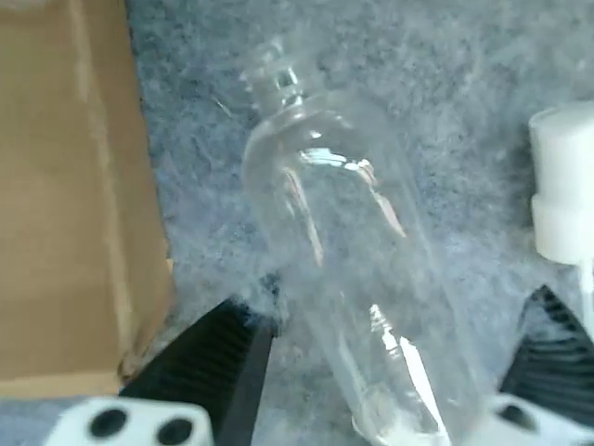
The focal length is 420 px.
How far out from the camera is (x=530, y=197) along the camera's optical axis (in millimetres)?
128

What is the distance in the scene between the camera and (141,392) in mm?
84

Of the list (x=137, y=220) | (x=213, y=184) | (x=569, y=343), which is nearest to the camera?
(x=569, y=343)

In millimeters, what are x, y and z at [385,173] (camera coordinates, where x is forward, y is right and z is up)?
(123, 26, 15)

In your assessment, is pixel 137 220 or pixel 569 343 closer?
pixel 569 343

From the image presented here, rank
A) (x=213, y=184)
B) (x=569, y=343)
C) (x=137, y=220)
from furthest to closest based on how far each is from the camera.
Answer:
1. (x=213, y=184)
2. (x=137, y=220)
3. (x=569, y=343)

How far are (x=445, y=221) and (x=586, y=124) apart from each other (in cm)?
4.4

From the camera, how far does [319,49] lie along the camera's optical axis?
0.382 ft

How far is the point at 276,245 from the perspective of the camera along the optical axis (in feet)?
0.438

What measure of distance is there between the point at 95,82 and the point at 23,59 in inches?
1.84

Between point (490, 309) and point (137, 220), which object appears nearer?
point (137, 220)

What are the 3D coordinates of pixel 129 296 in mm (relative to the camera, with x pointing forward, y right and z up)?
(98, -39, -17)

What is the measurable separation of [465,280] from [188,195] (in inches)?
3.64

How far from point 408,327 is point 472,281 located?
0.026 m

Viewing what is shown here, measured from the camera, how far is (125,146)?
0.338ft

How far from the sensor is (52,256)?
0.134 m

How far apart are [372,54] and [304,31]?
2.0 cm

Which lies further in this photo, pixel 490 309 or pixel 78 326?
pixel 490 309

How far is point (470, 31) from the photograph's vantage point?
115 millimetres

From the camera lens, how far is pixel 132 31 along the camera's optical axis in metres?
0.115

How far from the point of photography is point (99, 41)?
0.093m

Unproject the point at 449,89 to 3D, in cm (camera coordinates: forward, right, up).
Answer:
(11.9, 4.3, 3.8)

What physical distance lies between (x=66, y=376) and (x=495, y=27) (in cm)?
14.1
